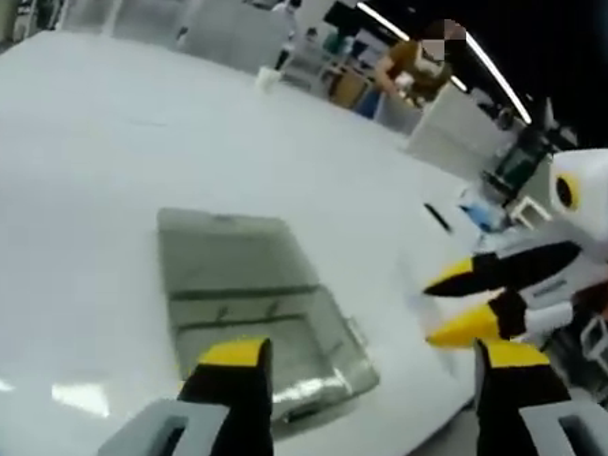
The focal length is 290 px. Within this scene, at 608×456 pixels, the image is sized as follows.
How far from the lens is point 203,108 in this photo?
0.60 metres

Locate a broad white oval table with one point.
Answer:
(85, 172)

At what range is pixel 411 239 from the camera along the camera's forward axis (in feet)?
1.87

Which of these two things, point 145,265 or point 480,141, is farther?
point 480,141

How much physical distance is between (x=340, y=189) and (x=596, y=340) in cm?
224.9

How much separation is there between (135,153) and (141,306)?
0.836ft

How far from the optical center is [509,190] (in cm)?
174.0

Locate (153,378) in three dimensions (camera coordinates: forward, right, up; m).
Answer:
(0.192, -0.131, -0.120)

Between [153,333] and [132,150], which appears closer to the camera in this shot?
[153,333]

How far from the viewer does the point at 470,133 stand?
1215 millimetres

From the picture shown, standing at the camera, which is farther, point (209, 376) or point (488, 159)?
point (488, 159)

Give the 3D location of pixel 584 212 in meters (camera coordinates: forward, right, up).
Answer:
(0.115, 0.169, 0.008)

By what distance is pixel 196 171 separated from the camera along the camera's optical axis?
422 millimetres

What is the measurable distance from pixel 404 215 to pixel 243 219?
1.414 feet

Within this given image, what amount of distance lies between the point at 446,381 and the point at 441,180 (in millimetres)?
994

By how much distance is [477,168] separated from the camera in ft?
4.79

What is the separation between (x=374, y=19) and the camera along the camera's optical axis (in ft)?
12.94

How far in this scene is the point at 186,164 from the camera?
422 millimetres
